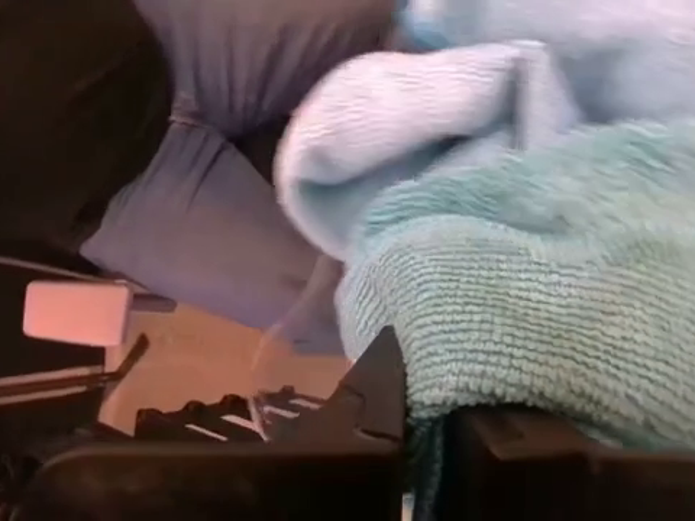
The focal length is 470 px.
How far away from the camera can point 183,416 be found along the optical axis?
401 mm

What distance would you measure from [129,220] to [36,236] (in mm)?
135

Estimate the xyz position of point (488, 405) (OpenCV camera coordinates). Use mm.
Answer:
(21, 21, 68)

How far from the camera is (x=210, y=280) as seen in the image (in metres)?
0.671

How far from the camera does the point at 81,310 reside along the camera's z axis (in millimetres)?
741

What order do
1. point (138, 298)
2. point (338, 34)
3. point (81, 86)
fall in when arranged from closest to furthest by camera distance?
1. point (81, 86)
2. point (338, 34)
3. point (138, 298)

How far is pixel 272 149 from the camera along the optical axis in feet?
2.691

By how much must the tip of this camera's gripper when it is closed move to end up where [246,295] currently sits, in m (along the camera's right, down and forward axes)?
(-0.154, 0.030, 0.546)

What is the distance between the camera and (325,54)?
2.309 feet

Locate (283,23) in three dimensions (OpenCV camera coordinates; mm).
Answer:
(-90, -335, 669)

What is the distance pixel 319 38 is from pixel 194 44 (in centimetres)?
17.7

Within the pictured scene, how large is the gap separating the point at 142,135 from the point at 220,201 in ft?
0.458

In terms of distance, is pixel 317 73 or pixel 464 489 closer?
pixel 464 489

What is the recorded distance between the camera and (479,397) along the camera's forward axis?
0.230ft

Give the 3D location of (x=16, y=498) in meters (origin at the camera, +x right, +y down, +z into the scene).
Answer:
(-0.215, 0.155, 0.313)

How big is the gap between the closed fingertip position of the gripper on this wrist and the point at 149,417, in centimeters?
34.7

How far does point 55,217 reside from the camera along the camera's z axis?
68.3cm

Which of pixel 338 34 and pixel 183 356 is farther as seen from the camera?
pixel 183 356

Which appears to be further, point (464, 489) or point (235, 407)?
point (235, 407)

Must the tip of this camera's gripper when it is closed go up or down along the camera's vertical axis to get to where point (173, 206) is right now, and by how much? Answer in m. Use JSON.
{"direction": "up", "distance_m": 0.097}

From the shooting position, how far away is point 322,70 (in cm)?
72.4

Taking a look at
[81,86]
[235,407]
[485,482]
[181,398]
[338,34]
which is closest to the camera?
[485,482]

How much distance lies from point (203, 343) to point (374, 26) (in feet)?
3.723

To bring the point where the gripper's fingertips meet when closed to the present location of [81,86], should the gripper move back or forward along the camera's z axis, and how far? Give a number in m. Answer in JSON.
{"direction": "forward", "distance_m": 0.493}

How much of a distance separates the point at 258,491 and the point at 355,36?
75.3 cm

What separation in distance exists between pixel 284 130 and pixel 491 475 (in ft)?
2.690

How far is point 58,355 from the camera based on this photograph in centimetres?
152.6
